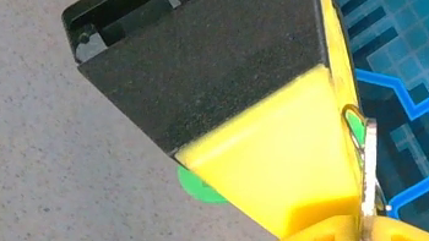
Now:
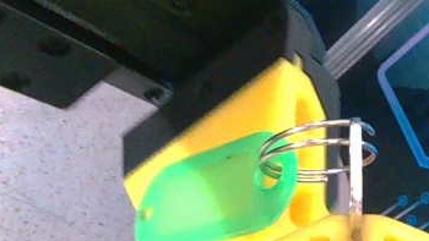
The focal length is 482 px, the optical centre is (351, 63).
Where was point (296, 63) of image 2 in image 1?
moved
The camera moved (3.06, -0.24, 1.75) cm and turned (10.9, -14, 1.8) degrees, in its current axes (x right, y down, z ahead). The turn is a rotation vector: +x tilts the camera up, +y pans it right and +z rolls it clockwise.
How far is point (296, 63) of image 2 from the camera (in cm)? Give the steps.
Match in image 1: it moved, so can't triangulate
Estimated depth ≈ 12.7 cm
